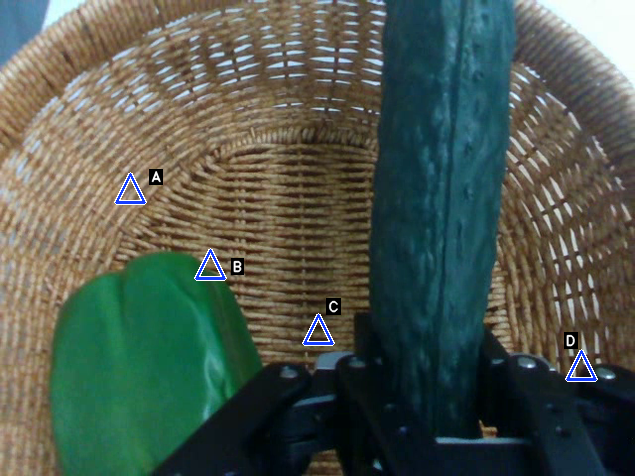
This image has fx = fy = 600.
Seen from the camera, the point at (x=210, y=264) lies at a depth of 27.1 cm.
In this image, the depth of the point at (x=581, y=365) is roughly 22.6 cm.
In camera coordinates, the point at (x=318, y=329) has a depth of 25.9 cm.
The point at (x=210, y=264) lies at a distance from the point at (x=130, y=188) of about 5.3 cm.
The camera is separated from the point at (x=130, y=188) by 28.1 cm.
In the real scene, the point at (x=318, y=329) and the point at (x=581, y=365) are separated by 10.4 cm, point to point.
